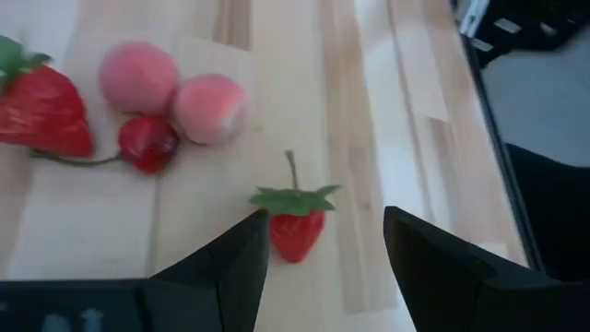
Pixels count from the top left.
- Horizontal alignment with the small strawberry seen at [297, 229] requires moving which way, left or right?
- I'd say left.
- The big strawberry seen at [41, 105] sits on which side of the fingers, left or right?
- Should be left.
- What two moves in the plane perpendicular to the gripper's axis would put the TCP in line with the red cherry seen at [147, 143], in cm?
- In gripper coordinates, pointing the fingers straight at the red cherry seen at [147, 143] calls for a shift of 7 centimeters to the left and 2 centimeters up.
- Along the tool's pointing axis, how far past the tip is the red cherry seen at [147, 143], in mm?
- Close to 23 millimeters.
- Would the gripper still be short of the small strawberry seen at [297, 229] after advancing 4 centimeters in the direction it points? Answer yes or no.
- no
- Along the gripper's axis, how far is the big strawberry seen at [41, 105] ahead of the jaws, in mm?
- 7 millimeters in the pointing direction.
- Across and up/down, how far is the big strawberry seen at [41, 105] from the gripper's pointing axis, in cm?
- Move 10 centimeters to the left and 4 centimeters up.
